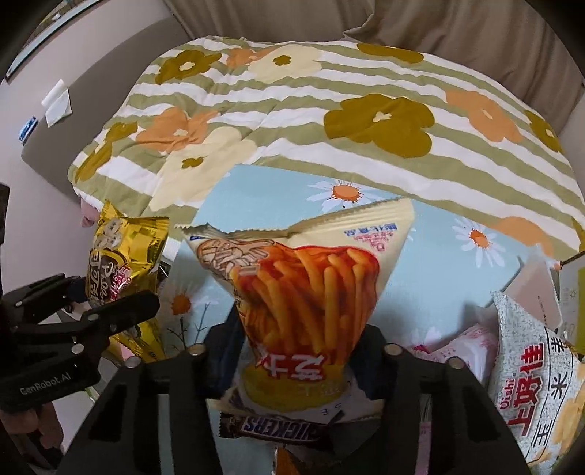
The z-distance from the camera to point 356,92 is 49.5 centimetres.
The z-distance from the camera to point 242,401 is 8.5 centimetres.
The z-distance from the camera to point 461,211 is 32.3 centimetres.
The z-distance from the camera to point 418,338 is 13.1 centimetres.
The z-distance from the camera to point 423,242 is 15.5 centimetres.
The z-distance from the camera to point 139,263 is 11.3 centimetres.
